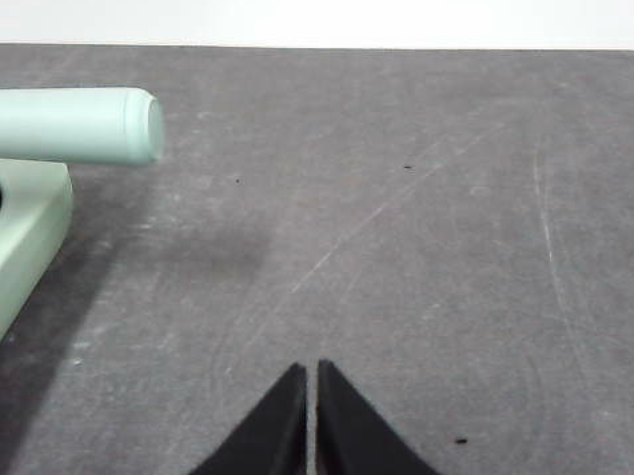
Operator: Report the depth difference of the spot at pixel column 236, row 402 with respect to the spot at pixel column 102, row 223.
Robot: -11.4 centimetres
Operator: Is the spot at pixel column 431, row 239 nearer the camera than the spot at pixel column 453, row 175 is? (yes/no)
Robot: yes
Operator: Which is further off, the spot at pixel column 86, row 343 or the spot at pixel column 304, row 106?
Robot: the spot at pixel column 304, row 106
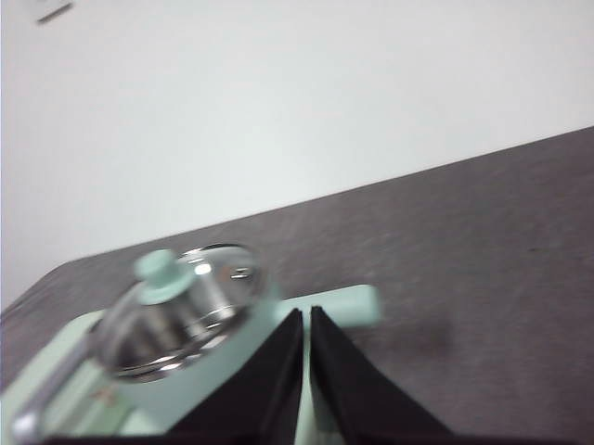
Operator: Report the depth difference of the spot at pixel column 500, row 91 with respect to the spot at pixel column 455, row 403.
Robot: 30.2 centimetres
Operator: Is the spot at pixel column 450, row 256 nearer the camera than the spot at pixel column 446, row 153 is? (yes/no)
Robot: yes
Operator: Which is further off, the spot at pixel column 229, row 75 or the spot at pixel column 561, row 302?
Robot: the spot at pixel column 229, row 75
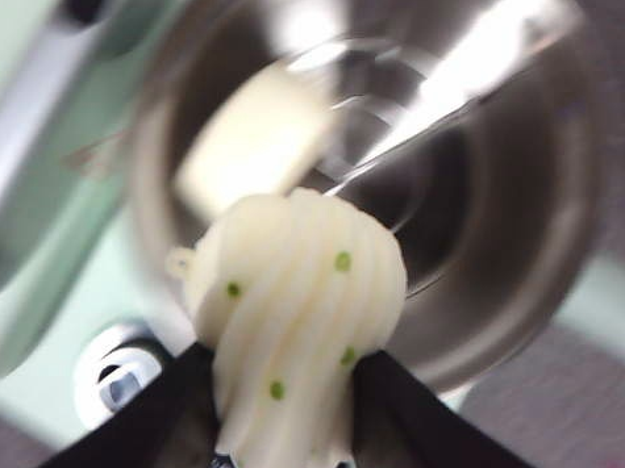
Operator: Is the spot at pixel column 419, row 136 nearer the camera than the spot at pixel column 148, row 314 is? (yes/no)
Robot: yes
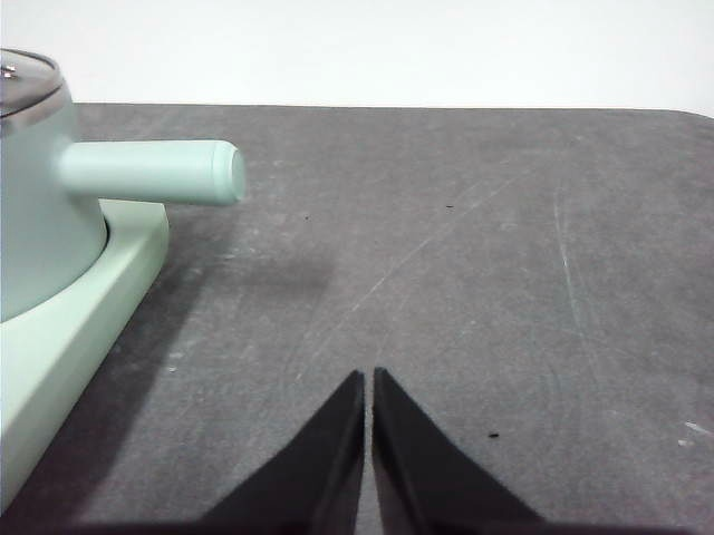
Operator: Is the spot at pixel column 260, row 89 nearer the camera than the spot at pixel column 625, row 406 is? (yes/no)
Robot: no
